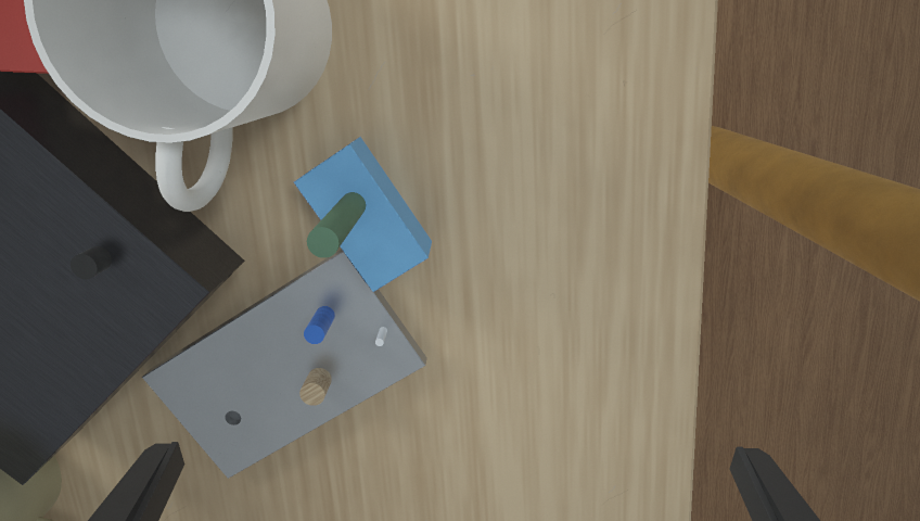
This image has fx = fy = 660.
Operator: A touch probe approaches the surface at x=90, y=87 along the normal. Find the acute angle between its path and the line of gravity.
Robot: 90 deg
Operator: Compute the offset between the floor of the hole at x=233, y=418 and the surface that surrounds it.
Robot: 0.006 m
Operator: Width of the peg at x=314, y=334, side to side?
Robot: 0.011 m
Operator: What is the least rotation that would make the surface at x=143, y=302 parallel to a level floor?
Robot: 0 deg
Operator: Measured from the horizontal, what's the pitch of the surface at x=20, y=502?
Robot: 89 deg
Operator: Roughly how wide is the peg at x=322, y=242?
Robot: 0.013 m
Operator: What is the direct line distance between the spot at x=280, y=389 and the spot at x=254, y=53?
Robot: 0.183 m
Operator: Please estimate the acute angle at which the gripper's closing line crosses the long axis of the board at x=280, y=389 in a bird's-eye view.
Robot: 33 deg
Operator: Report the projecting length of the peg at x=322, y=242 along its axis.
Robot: 0.067 m
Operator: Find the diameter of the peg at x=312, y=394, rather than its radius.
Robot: 0.014 m
